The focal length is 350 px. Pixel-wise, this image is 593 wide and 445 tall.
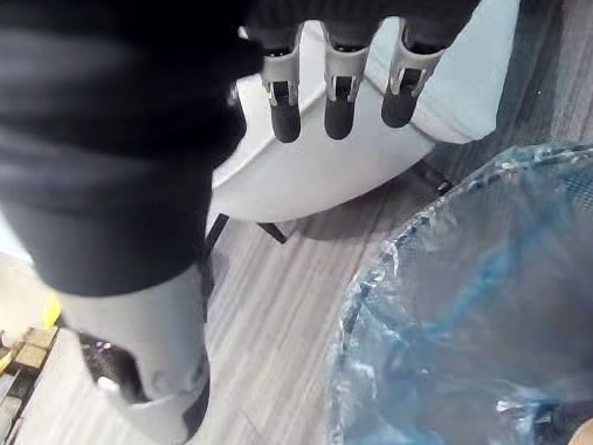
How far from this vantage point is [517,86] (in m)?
0.608

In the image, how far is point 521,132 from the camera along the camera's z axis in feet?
1.811

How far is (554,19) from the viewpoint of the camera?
23.50 inches

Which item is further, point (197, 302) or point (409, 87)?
point (409, 87)

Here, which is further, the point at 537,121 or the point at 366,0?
the point at 537,121

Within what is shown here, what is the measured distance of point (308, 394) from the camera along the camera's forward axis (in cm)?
68.9

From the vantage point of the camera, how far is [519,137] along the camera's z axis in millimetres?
548

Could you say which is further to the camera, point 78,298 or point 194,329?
point 194,329

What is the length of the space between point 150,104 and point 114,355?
0.220 ft

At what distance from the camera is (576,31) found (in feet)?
1.822

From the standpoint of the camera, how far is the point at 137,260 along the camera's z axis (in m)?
0.065

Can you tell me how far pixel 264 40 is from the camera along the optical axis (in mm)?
115

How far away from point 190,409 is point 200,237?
0.185ft

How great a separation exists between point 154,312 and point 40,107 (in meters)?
0.053

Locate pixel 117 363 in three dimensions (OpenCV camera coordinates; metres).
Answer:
(-0.045, 0.036, 0.089)

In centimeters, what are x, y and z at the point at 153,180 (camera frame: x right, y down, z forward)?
(-2.2, -0.6, 5.4)

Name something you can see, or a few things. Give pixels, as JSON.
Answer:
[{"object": "blue plastic bag", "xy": [456, 316]}]

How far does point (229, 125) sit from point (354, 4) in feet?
0.136
